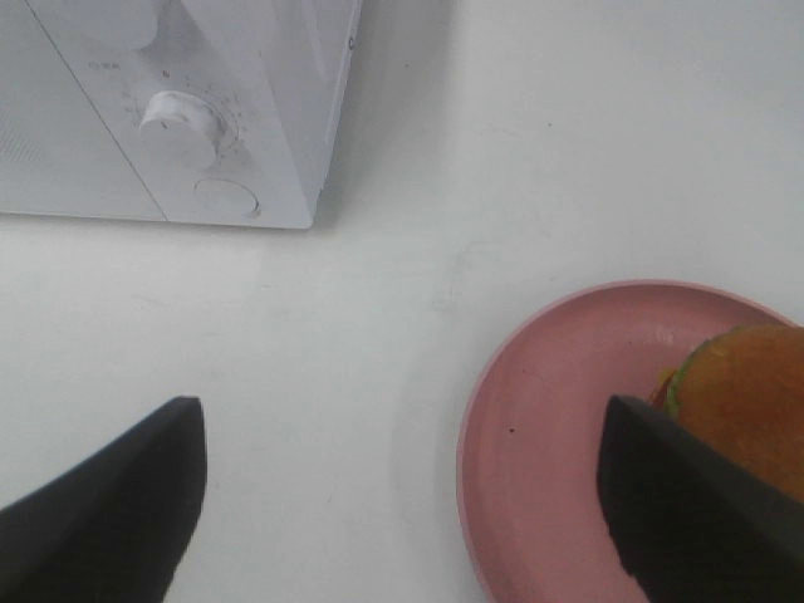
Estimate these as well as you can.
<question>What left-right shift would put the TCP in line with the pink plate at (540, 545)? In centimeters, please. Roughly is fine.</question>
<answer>right 7</answer>
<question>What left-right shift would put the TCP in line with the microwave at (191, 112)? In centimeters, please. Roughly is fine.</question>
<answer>left 9</answer>
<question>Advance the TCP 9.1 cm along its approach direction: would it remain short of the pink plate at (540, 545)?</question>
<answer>yes</answer>
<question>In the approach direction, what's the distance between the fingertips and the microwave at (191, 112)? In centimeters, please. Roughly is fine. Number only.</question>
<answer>20</answer>
